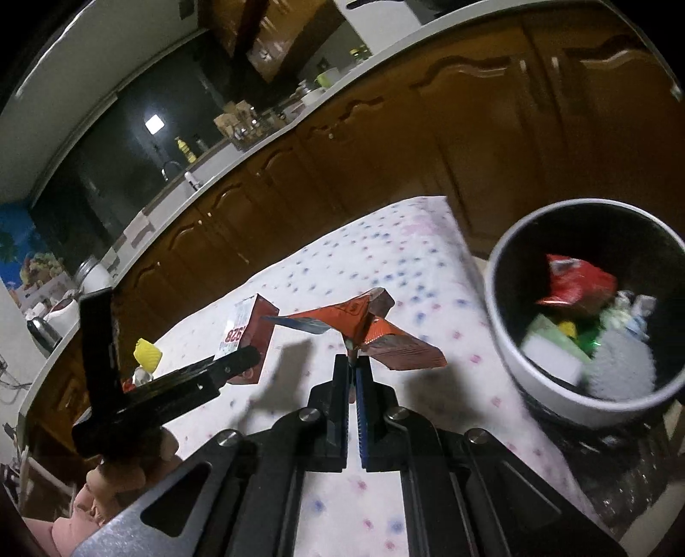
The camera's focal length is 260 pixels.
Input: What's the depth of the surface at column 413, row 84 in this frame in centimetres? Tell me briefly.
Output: Its depth is about 51.9 cm.
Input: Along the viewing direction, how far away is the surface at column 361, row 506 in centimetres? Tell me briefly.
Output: I'd say 13.1 cm.
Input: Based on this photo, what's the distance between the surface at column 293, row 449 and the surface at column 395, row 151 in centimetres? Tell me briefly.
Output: Straight line: 95.1 cm.
